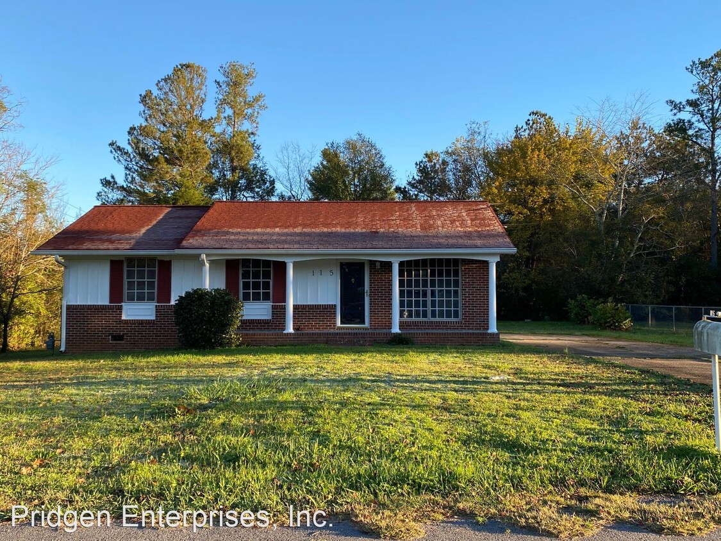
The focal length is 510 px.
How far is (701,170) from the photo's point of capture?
95.8 ft

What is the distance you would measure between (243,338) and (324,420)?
925cm

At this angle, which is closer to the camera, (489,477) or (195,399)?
(489,477)

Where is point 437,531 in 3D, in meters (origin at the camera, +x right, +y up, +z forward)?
(0.51, -1.73, 3.41)

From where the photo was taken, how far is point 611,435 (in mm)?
5242

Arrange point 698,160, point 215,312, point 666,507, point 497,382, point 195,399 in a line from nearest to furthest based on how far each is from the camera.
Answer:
point 666,507 → point 195,399 → point 497,382 → point 215,312 → point 698,160

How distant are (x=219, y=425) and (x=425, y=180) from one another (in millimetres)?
36829

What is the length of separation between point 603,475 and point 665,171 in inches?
1245

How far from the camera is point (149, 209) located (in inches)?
702

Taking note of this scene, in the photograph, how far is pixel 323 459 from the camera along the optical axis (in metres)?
4.52

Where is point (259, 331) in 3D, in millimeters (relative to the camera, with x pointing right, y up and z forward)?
(-2887, -1737, 14758)

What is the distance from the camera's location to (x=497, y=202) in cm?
3312

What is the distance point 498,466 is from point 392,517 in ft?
4.09

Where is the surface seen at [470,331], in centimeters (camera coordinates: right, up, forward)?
(312, -173, 1466)

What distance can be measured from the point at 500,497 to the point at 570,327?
2108cm

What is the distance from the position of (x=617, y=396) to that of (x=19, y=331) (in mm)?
21243

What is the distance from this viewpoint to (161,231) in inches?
628

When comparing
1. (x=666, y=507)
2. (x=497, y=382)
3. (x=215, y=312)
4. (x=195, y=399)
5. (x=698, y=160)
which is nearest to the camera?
(x=666, y=507)

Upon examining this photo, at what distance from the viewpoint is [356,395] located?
694 centimetres

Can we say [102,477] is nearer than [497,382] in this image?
Yes

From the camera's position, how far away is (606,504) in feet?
12.3

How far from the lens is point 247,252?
562 inches

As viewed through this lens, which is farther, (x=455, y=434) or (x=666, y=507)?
(x=455, y=434)
